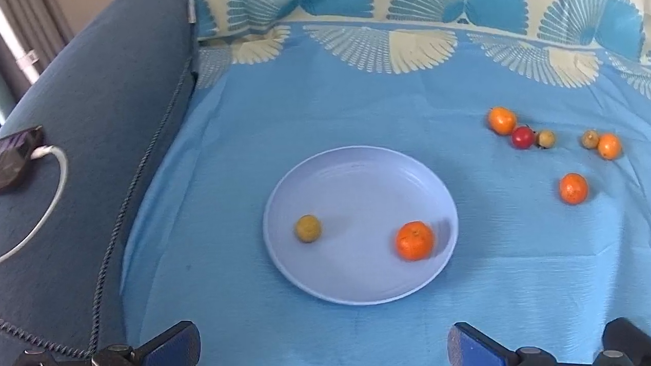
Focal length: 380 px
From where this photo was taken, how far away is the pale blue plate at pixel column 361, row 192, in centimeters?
About 41.9 cm.

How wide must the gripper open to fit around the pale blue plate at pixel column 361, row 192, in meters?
About 0.197 m.

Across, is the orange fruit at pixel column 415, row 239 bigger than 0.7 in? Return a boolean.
True

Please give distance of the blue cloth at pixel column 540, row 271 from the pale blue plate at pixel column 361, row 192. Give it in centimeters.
About 21.4 cm.

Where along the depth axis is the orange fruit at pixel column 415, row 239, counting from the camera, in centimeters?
About 35.9 cm.

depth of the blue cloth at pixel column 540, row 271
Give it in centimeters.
About 35.5 cm.

